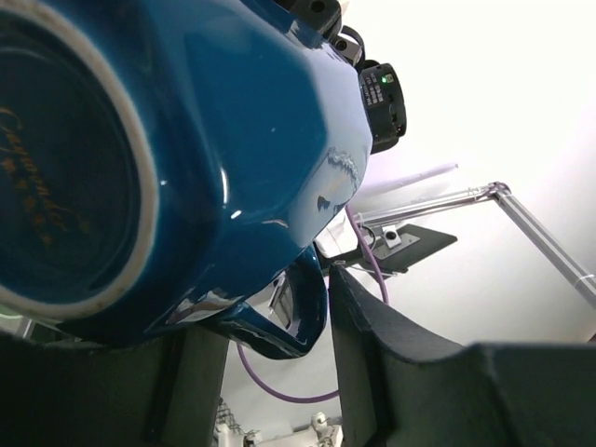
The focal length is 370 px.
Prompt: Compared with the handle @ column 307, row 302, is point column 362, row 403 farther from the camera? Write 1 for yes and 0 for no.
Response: 0

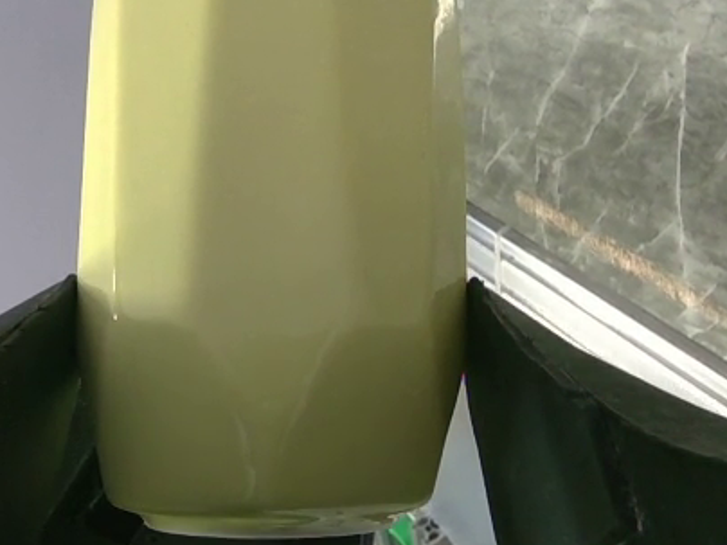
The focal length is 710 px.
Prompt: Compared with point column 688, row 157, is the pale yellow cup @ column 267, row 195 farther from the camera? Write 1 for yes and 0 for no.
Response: 0

